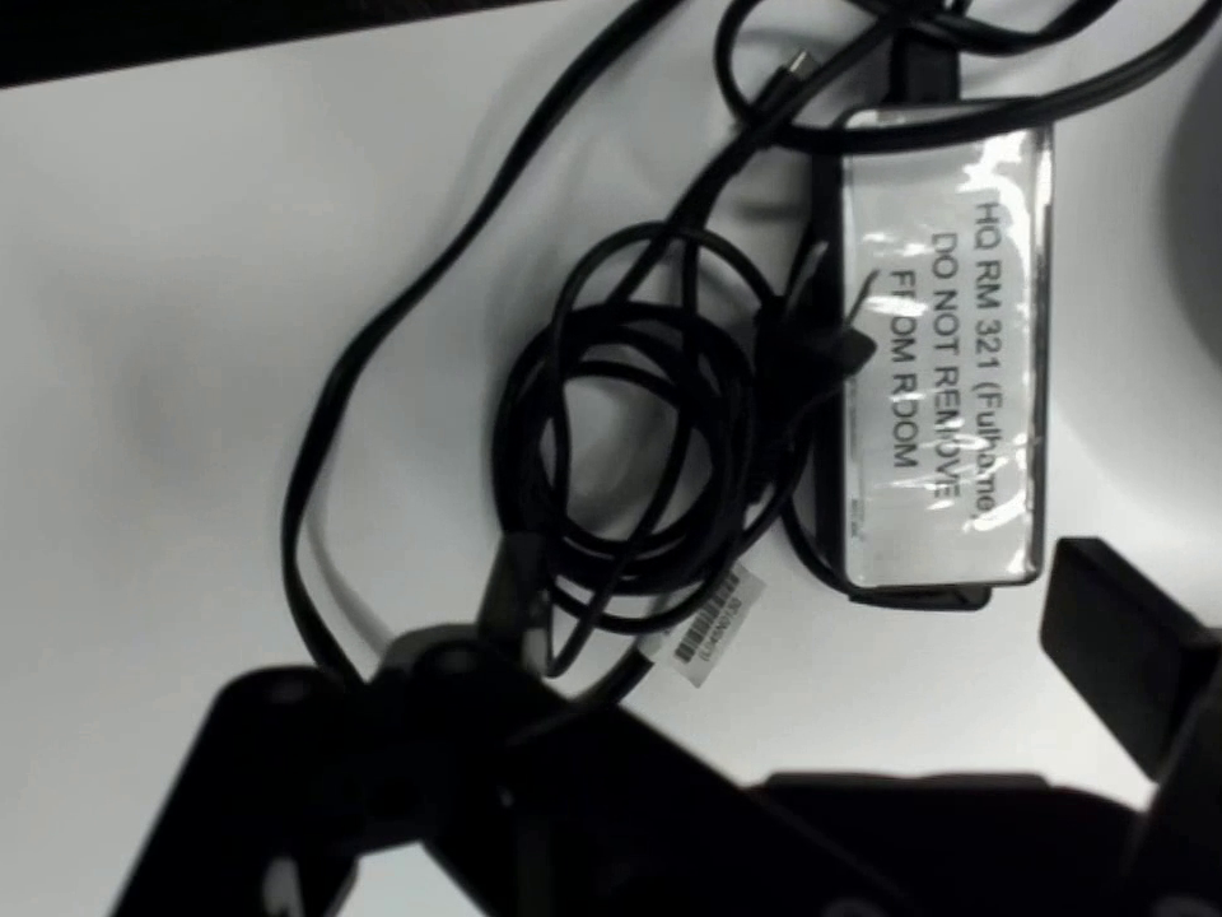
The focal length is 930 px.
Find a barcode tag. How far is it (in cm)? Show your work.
Location: (690, 645)
Endpoints: (668, 666), (741, 565)
Size in the image = √((741 - 668)² + (666 - 565)²) = 125 px
Physical size ≈ 3.3 cm
Distance from the camera = focal length · physical size / size in the image = 930 · 3.3 / 125 = 24.6 cm
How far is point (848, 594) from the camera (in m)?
0.227
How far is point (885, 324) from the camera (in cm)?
20.6
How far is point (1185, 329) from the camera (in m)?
0.234
